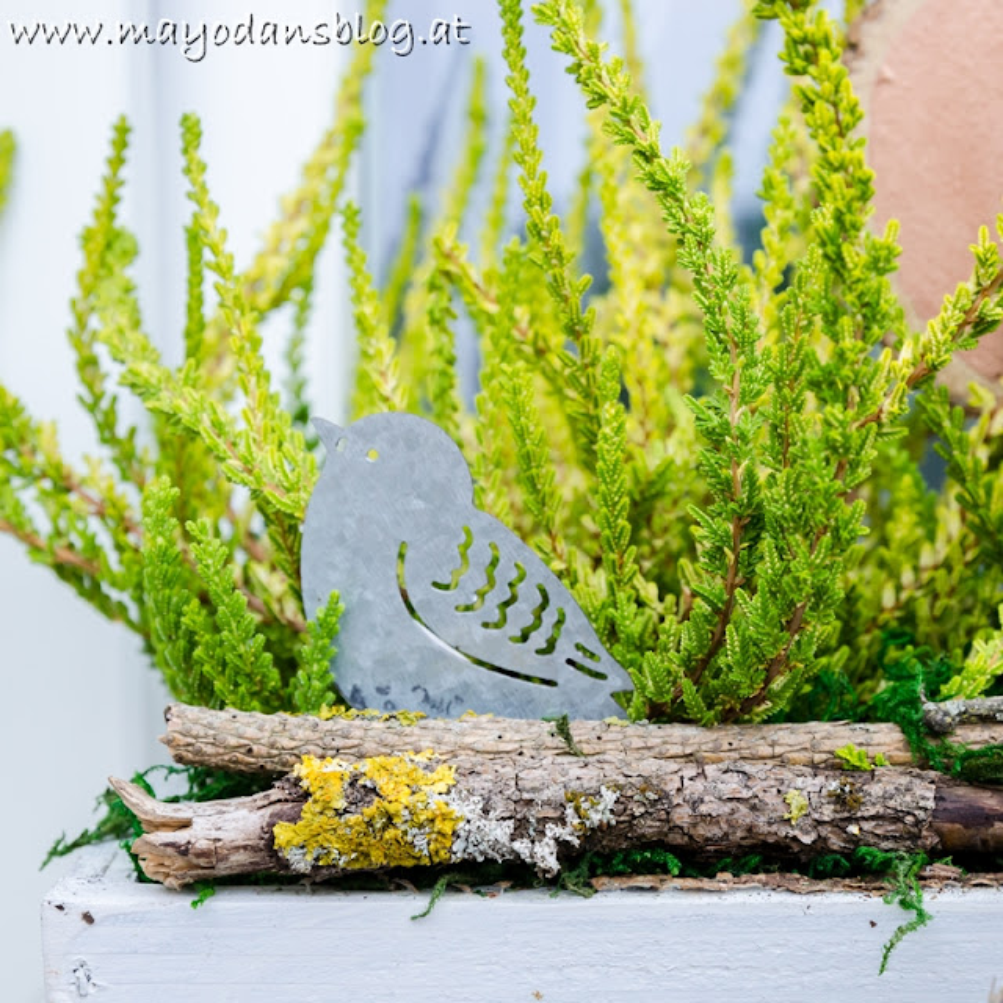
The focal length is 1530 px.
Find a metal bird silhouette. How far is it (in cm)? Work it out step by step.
Location: (441, 588)
Opposite edges: (315, 419), (582, 716)
Size in pixels = √((582 - 315)² + (716 - 419)²) = 399 px
Real size ≈ 7.9 cm
Distance from the camera = focal length × real size / size in pixels = 1530 × 7.9 / 399 = 30.3 cm
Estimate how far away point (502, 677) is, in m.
0.303
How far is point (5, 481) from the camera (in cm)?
34.7
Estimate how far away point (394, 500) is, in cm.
30.3
